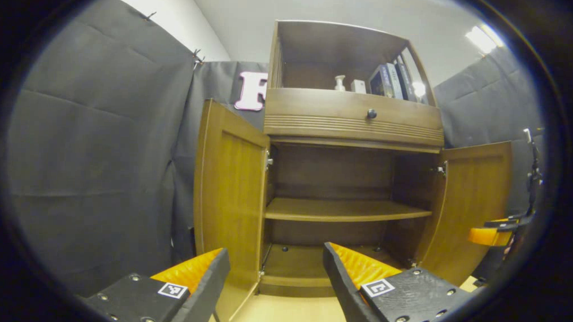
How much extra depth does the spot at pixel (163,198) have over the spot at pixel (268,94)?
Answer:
34.6 cm
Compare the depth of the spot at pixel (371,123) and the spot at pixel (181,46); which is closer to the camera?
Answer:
the spot at pixel (371,123)
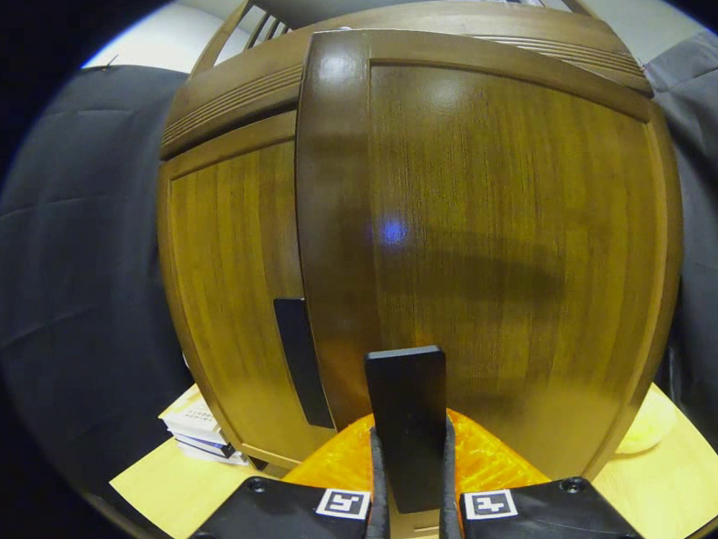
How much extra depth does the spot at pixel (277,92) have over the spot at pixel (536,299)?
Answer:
9.2 cm
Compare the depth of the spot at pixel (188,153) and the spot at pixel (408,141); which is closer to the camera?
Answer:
the spot at pixel (408,141)
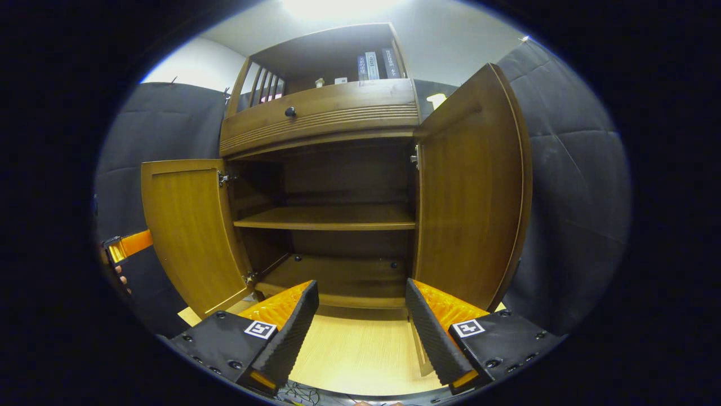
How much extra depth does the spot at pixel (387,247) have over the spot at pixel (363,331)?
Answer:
31.9 cm
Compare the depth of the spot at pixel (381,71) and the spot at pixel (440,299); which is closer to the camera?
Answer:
the spot at pixel (440,299)
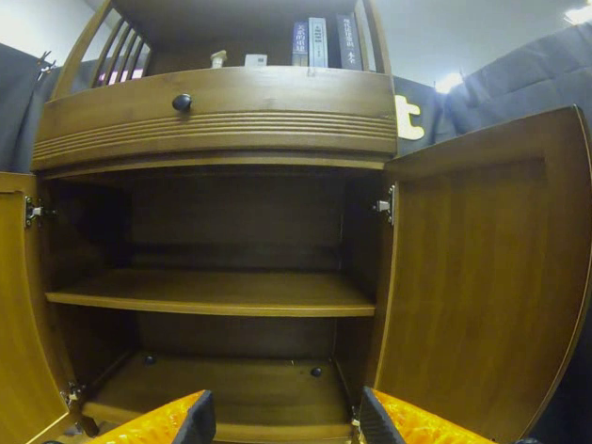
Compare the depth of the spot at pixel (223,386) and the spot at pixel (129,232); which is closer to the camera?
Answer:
the spot at pixel (223,386)
